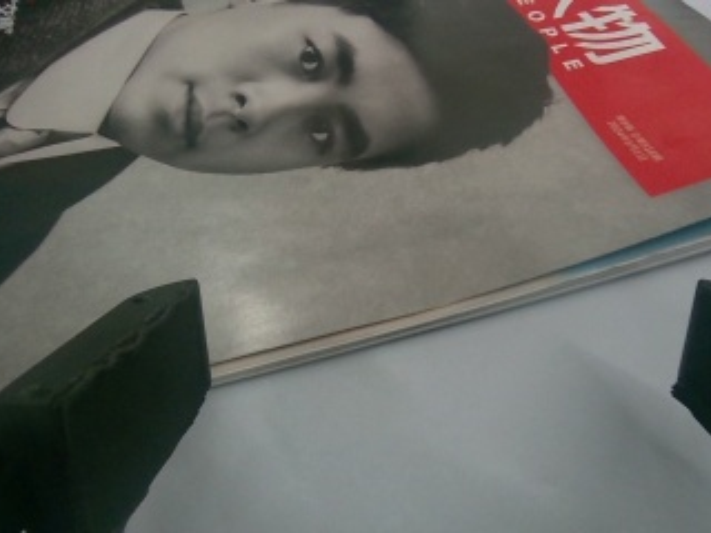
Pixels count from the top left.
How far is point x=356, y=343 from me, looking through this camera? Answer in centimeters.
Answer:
Roughly 11.7 cm from the viewpoint.
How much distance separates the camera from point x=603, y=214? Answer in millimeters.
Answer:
The camera is 126 mm from point x=603, y=214.
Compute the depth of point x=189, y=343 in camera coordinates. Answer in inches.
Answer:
3.3 in, roughly.
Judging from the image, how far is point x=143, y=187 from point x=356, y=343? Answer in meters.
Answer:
0.079 m or so.
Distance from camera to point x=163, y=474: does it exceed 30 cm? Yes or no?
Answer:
no
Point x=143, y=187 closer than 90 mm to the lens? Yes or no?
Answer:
no
